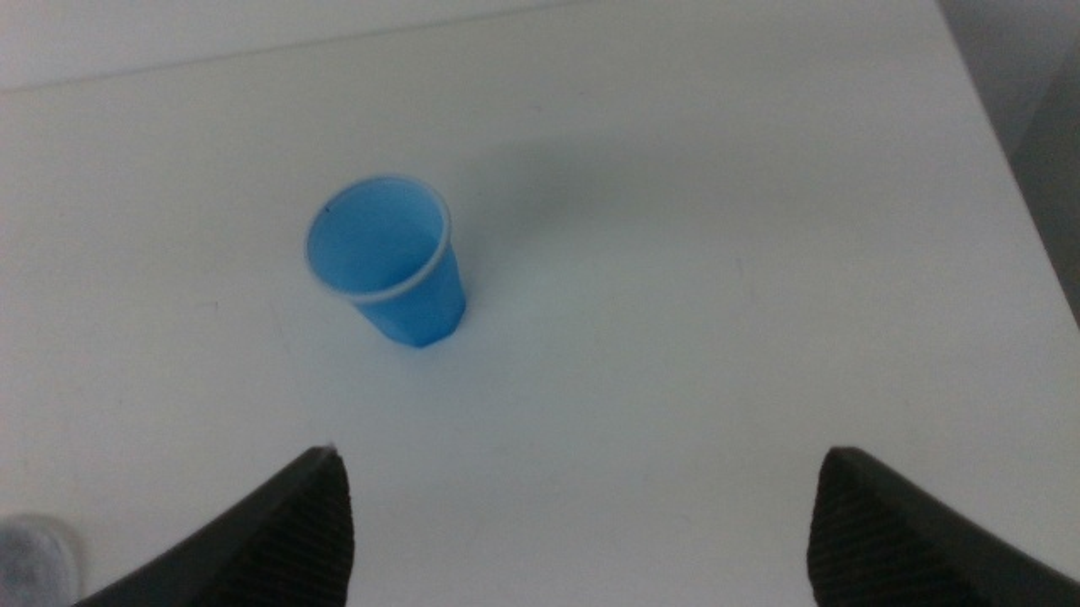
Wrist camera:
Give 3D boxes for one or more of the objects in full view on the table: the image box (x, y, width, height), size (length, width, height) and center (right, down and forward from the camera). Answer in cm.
1. blue plastic cup: [307, 175, 159, 172]; [7.3, 6.6, 7.8]; [-7.1, -1.5, 39.3] cm

